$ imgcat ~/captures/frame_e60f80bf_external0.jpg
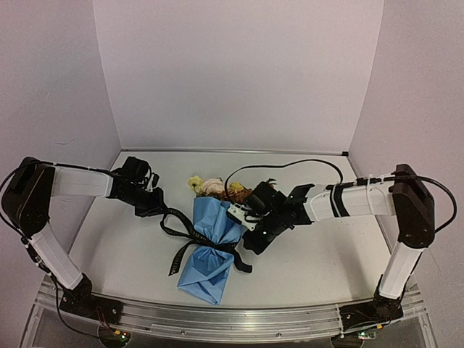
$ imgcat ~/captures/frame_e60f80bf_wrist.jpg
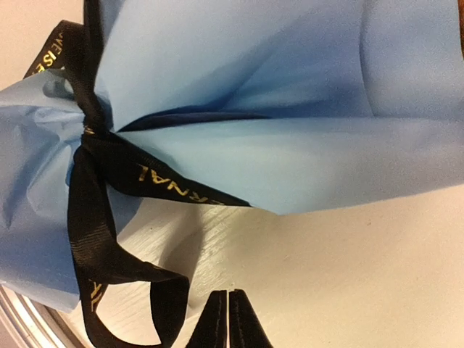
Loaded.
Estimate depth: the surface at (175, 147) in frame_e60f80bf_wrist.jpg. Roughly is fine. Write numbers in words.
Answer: Ninety-one millimetres.
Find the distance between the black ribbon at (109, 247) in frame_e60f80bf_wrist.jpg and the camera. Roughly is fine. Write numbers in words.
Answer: Eighty-six millimetres.
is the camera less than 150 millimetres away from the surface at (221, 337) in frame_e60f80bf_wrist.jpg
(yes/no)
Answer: Yes.
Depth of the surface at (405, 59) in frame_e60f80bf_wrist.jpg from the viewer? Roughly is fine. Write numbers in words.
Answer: One hundred twenty-one millimetres.
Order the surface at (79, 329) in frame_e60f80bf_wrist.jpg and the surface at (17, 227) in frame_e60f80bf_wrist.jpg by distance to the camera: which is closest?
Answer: The surface at (17, 227) in frame_e60f80bf_wrist.jpg.
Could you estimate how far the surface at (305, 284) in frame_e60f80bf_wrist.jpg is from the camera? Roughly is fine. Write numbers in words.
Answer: One hundred thirty-eight millimetres.
